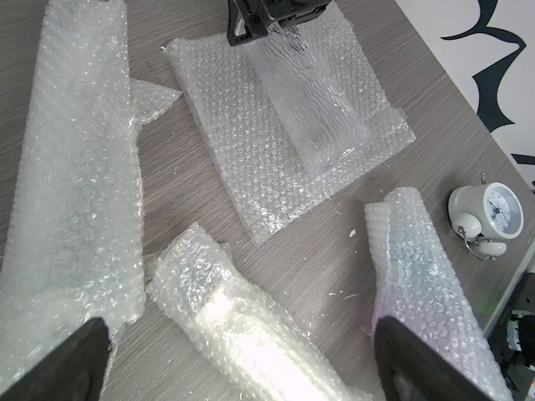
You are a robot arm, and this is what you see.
the white alarm clock seen at x=485, y=210 forward distance from tips along the tool axis (mm) ... 255
sideways alignment to the white alarm clock seen at x=485, y=210 (mm) ... 335 right
